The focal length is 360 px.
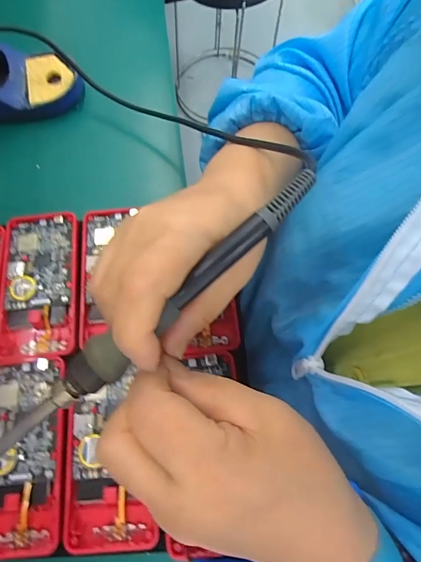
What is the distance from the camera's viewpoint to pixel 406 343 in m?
0.20

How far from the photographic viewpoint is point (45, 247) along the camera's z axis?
1.006 ft

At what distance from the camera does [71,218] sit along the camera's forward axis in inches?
12.37

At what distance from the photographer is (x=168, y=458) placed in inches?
5.87

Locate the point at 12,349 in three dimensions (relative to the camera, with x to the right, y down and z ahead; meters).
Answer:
(-0.156, 0.053, 0.282)

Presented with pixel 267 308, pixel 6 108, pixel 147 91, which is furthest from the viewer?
pixel 147 91

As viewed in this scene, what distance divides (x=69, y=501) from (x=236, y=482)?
171mm

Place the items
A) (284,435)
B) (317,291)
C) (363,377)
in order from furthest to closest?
1. (317,291)
2. (363,377)
3. (284,435)

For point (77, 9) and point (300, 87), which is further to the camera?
point (77, 9)

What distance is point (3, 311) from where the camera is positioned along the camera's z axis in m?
0.29

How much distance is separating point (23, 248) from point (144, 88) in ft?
1.74

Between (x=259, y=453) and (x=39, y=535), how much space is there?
7.67 inches

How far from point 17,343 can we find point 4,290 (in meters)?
0.05

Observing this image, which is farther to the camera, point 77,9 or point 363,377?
point 77,9

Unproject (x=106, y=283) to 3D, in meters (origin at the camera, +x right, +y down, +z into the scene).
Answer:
(-0.052, 0.001, 0.179)

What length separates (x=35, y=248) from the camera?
1.001ft

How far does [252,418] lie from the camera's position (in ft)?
0.56

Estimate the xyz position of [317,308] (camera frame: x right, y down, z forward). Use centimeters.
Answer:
(6.9, 1.7, 24.9)

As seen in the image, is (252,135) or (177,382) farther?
(252,135)

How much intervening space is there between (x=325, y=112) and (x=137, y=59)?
0.53m

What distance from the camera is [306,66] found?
27.9 centimetres

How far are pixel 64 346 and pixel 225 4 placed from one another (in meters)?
0.93

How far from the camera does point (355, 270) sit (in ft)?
0.73
